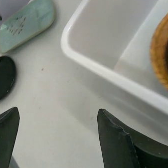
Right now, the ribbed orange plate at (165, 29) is 24.2 centimeters from the gripper tips.
